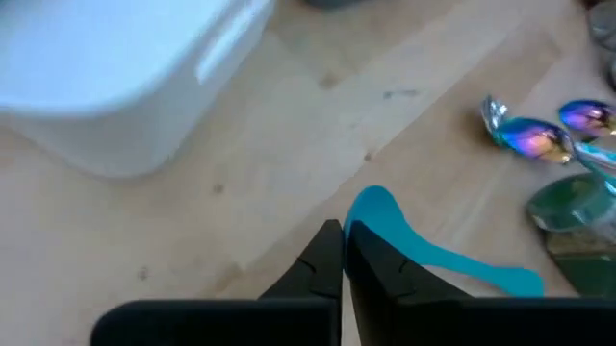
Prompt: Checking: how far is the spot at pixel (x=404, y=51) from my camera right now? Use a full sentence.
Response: From where the picture was taken, the spot at pixel (x=404, y=51) is about 0.217 m away.

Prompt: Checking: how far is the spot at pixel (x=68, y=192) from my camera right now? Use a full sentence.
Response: From where the picture was taken, the spot at pixel (x=68, y=192) is about 0.126 m away.

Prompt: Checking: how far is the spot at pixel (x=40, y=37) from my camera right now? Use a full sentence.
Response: From where the picture was taken, the spot at pixel (x=40, y=37) is about 0.137 m away.

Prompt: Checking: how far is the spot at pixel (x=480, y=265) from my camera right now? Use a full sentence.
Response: From where the picture was taken, the spot at pixel (x=480, y=265) is about 0.186 m away.

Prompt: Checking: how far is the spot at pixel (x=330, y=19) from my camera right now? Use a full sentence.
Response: From where the picture was taken, the spot at pixel (x=330, y=19) is about 0.202 m away.

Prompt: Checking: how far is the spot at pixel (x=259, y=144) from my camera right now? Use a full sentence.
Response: From where the picture was taken, the spot at pixel (x=259, y=144) is about 0.160 m away.

